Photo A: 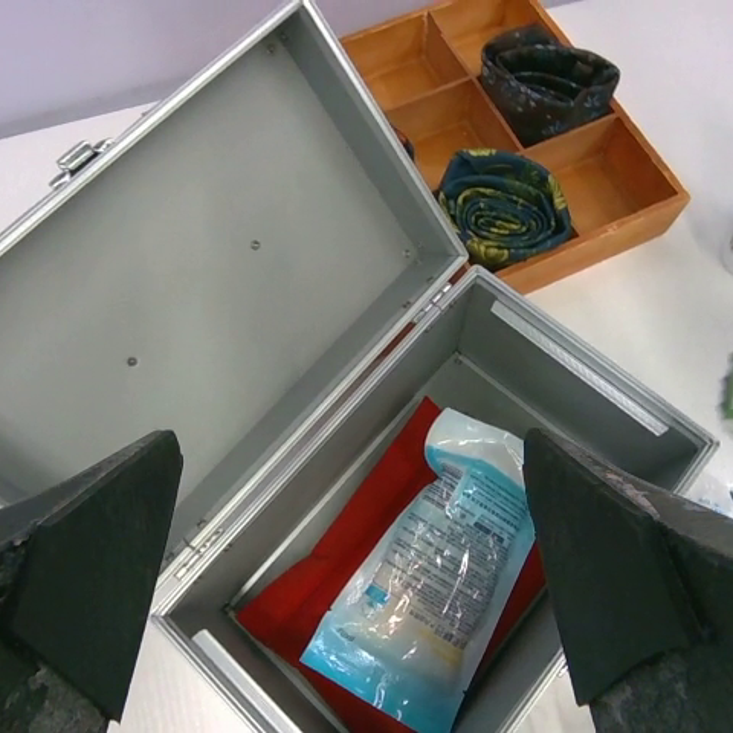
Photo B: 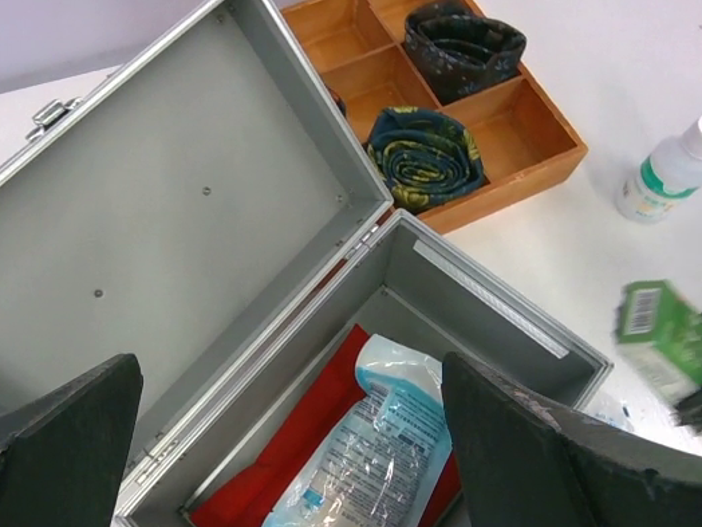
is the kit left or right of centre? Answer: left
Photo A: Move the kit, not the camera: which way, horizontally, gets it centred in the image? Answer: right
